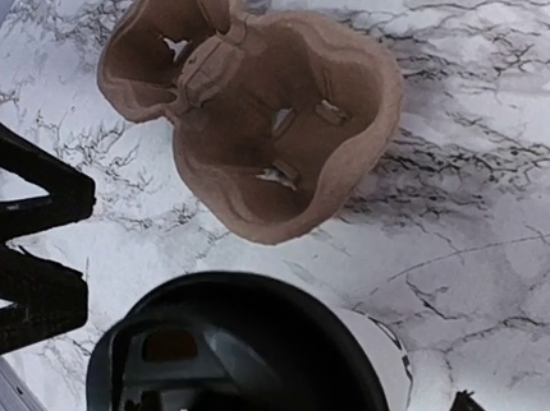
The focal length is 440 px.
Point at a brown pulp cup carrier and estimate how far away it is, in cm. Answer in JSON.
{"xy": [279, 101], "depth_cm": 23.8}
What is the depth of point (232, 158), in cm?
23.0
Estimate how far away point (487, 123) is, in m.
0.197
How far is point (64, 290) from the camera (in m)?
0.093
